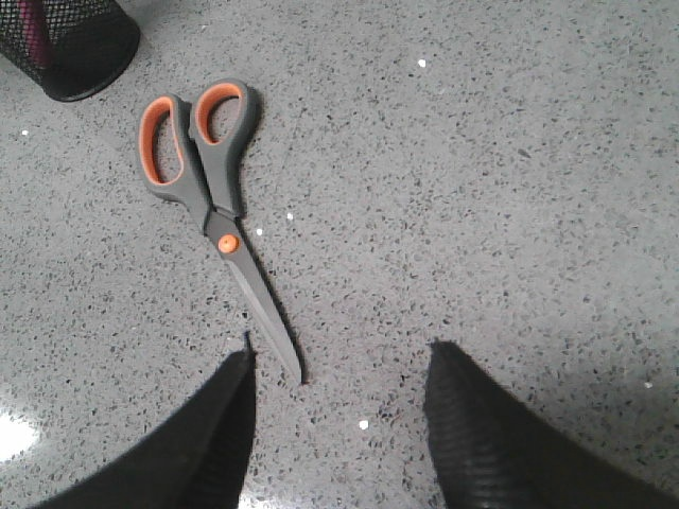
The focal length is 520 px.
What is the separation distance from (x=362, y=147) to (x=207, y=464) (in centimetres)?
21.5

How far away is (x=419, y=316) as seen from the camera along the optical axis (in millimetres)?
225

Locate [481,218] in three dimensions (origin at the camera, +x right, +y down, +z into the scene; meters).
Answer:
(0.062, -0.011, 0.236)

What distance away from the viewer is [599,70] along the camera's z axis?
25.1cm

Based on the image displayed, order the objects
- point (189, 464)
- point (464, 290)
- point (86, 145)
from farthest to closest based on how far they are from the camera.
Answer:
1. point (86, 145)
2. point (464, 290)
3. point (189, 464)

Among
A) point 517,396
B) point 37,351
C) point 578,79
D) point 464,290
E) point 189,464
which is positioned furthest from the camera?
point 37,351

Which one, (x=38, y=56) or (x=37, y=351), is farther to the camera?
(x=38, y=56)

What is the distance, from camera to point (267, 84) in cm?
31.6

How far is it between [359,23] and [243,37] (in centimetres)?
7.9

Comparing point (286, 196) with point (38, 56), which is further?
point (38, 56)

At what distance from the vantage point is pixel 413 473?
7.89 inches

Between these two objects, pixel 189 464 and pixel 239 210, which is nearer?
pixel 189 464

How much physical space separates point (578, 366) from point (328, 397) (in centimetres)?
10.1

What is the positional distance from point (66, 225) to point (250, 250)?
5.07 inches

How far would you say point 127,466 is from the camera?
72 millimetres

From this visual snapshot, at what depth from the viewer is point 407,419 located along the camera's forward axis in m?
0.209

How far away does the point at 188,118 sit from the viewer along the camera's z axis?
31.3 cm

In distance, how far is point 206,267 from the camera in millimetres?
271

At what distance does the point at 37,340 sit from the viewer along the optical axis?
0.284m

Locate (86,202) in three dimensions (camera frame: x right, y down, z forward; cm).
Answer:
(-15.6, -2.5, 31.8)

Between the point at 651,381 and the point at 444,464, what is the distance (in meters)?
0.125

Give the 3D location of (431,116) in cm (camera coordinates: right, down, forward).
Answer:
(4.5, -6.6, 26.9)

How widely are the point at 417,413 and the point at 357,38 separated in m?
0.216
